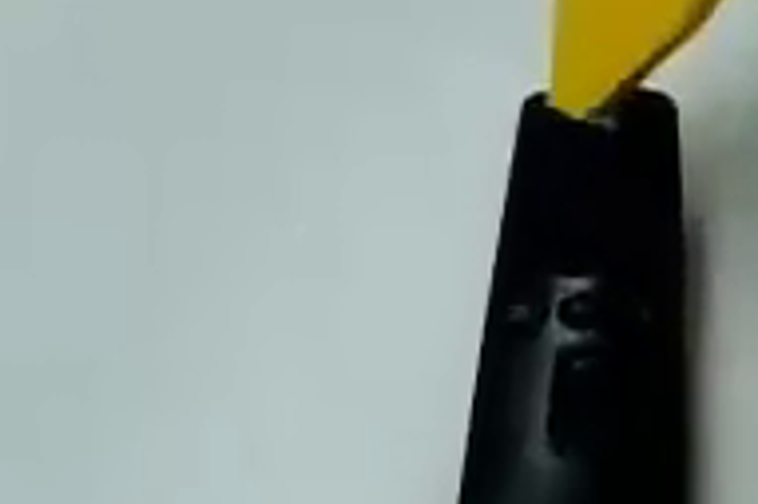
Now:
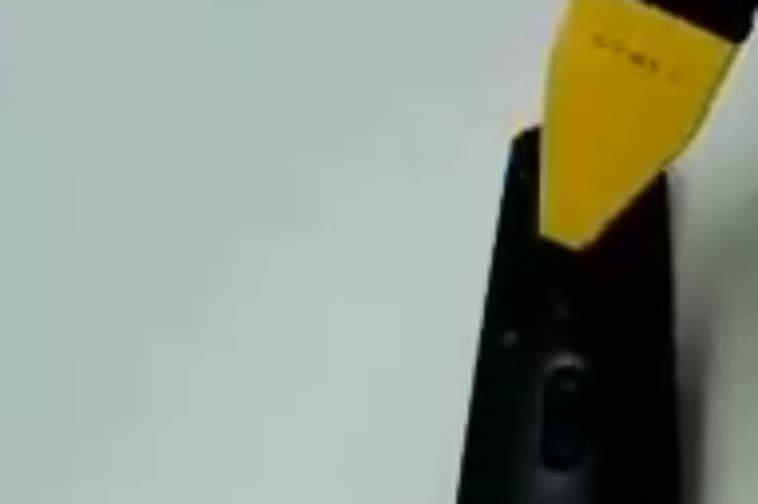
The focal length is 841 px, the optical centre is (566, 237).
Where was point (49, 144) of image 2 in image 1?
[78, 87]
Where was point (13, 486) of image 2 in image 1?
[38, 429]
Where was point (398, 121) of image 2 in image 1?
[431, 68]
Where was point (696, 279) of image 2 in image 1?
[726, 236]
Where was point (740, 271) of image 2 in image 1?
out of view
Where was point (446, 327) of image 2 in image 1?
[475, 276]
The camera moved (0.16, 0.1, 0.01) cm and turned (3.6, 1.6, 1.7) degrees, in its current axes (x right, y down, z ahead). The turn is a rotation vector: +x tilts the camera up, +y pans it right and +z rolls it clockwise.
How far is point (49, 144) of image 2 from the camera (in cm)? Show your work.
In image 1: (78, 87)
Lens distortion: too large to triangulate
Depth by eye ≈ 23.0 cm
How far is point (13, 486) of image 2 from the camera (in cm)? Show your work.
In image 1: (38, 429)
Lens distortion: too large to triangulate
Depth by eye ≈ 14.8 cm
